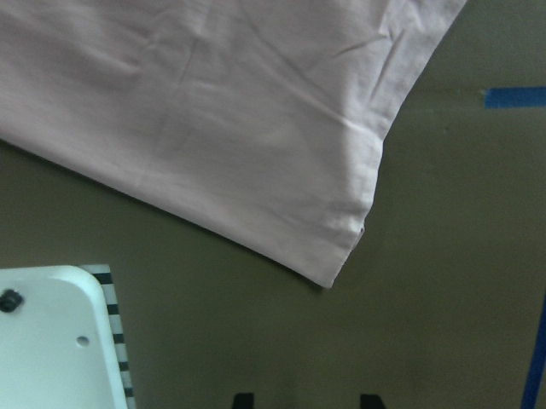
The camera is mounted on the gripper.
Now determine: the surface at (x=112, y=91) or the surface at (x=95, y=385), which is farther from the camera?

The surface at (x=95, y=385), by depth.

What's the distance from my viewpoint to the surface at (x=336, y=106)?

Around 19.2 centimeters.

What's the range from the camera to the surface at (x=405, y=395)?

Maybe 24.8 centimeters.

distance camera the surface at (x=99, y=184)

Maybe 19.8 centimeters.

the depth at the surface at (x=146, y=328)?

Roughly 22.2 centimeters from the viewpoint.

